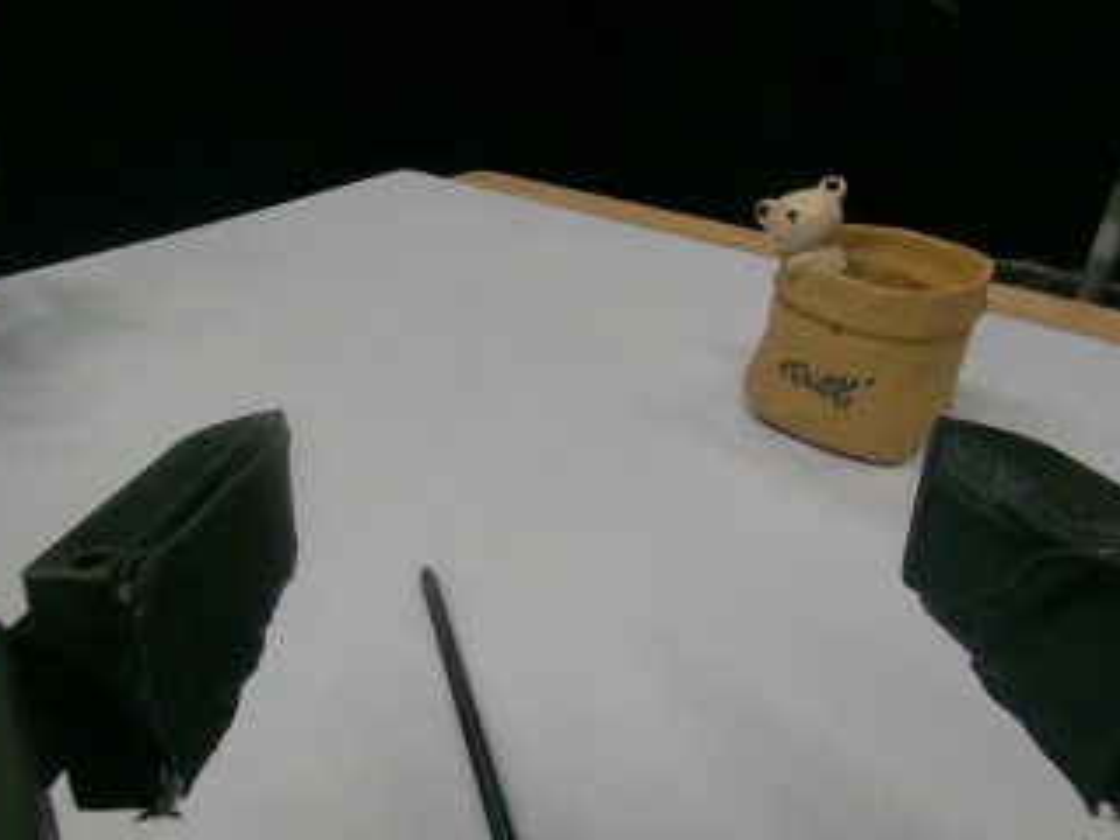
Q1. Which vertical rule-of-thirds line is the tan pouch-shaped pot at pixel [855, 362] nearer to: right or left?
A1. right

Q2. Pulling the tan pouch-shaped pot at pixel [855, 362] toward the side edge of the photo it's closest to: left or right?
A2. right

